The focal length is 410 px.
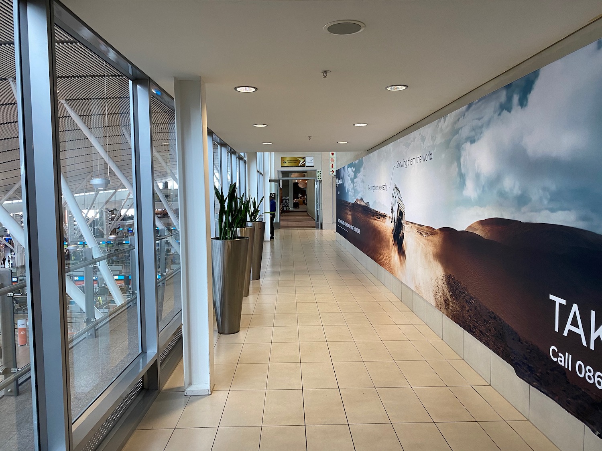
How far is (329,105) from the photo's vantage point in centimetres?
417

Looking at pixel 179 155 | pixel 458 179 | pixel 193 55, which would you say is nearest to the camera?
pixel 193 55

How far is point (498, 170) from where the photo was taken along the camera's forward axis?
3.08 metres

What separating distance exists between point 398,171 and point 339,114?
163 cm

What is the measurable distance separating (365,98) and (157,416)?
318 cm

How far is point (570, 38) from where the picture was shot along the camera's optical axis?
7.92 feet

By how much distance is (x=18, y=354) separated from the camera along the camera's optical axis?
1741 millimetres

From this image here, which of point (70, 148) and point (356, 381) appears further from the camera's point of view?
point (356, 381)

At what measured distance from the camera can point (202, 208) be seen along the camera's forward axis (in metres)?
3.22

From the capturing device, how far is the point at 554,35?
7.85 feet

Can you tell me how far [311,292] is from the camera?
21.3 feet

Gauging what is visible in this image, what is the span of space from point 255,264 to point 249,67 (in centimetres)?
475

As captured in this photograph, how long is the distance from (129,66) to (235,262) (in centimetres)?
228

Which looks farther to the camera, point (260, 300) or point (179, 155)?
point (260, 300)

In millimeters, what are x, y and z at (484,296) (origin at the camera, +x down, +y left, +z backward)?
(569, -1479, -3312)

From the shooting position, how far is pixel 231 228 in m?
4.58

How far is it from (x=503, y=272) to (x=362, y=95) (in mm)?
1942

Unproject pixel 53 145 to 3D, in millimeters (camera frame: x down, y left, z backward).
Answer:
(-361, 1115, -1856)

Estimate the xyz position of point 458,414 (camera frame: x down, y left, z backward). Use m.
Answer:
(1.32, -1.10, -2.88)

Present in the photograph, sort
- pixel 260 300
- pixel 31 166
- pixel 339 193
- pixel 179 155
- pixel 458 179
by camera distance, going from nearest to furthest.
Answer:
pixel 31 166
pixel 179 155
pixel 458 179
pixel 260 300
pixel 339 193

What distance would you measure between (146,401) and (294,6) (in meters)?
2.81

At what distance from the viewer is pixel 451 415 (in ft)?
9.43

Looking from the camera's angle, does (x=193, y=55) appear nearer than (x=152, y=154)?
Yes
